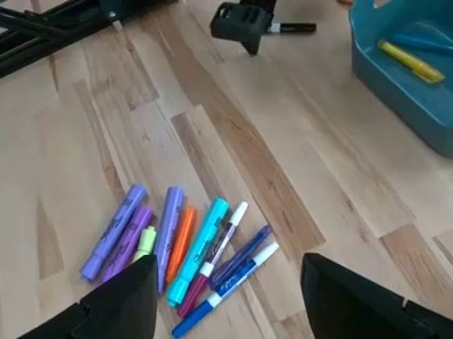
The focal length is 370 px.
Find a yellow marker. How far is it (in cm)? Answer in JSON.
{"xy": [431, 75], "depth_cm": 41.3}
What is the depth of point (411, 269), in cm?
34.6
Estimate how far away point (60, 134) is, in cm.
50.7
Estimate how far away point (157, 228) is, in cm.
41.7
